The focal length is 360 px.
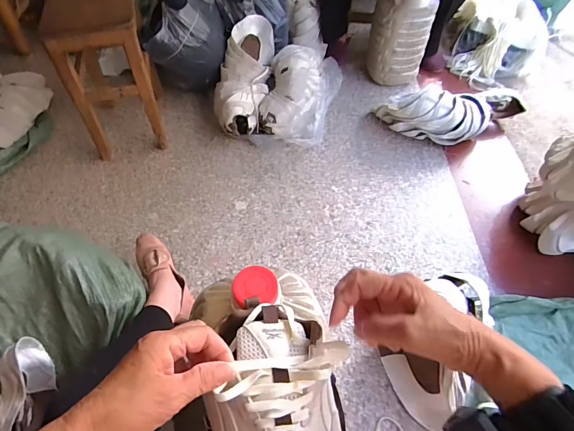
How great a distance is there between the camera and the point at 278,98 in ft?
3.796

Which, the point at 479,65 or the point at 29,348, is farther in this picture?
the point at 479,65

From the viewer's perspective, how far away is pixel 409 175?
1145 mm

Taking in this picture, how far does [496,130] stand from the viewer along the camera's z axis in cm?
127.4

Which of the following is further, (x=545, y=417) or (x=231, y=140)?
(x=231, y=140)

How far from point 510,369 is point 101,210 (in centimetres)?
100.4

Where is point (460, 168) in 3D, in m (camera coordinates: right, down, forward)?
(0.528, -0.145, 1.179)

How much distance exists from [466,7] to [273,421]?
1691mm

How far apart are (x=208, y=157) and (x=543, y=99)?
4.217 feet

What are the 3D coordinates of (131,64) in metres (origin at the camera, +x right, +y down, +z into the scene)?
(-0.411, -0.399, 0.923)

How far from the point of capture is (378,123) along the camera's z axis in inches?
50.50

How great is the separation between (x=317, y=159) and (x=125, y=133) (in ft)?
2.139

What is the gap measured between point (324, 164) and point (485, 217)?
468mm

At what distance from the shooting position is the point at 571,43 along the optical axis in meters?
1.742

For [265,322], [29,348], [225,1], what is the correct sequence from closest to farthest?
[265,322]
[29,348]
[225,1]

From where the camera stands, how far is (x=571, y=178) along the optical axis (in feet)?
2.967

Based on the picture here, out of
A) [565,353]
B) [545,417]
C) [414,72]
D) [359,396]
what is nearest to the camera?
[545,417]

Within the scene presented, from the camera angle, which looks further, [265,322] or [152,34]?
[152,34]

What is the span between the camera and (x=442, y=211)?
107.2 centimetres

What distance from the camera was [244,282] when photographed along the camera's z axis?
0.445m

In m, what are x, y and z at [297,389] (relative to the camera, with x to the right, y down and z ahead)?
(0.009, 0.160, 0.337)

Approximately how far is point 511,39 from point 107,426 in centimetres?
171.2

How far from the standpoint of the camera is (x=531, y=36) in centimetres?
143.6
